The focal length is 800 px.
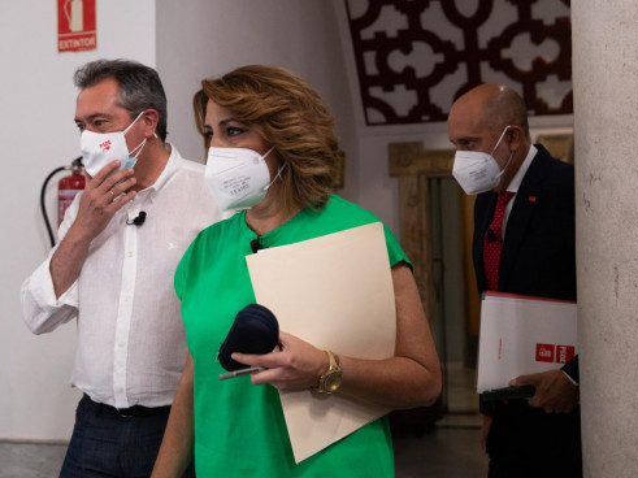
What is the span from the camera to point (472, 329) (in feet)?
36.8

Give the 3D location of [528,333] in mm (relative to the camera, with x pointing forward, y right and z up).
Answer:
(2192, 569, -256)

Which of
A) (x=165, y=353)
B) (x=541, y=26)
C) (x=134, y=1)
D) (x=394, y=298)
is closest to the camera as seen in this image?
(x=394, y=298)

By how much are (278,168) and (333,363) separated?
0.45 meters

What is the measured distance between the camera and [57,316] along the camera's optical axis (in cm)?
212

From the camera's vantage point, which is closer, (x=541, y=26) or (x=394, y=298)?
(x=394, y=298)

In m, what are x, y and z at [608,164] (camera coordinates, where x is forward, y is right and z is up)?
(1.77, 0.63, 0.16)

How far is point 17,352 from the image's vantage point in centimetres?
324

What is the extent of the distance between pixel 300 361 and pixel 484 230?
1419 mm

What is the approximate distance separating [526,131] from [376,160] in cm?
453

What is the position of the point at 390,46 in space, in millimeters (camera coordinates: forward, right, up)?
(6696, 595, 1609)

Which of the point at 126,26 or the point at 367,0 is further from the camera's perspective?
the point at 367,0

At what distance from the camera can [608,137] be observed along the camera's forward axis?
5.79 feet

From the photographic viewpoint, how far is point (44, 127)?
322cm

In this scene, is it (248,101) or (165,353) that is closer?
(248,101)

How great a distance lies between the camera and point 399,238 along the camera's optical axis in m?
7.24

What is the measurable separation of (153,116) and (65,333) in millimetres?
1343

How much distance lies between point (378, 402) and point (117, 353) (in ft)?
2.64

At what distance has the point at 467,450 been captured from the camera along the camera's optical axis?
6550mm

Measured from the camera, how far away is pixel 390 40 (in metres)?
6.67

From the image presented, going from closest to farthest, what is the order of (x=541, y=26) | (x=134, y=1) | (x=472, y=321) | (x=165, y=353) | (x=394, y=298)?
(x=394, y=298), (x=165, y=353), (x=134, y=1), (x=541, y=26), (x=472, y=321)

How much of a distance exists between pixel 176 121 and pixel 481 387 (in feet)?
5.61

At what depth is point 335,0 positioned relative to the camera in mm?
6544
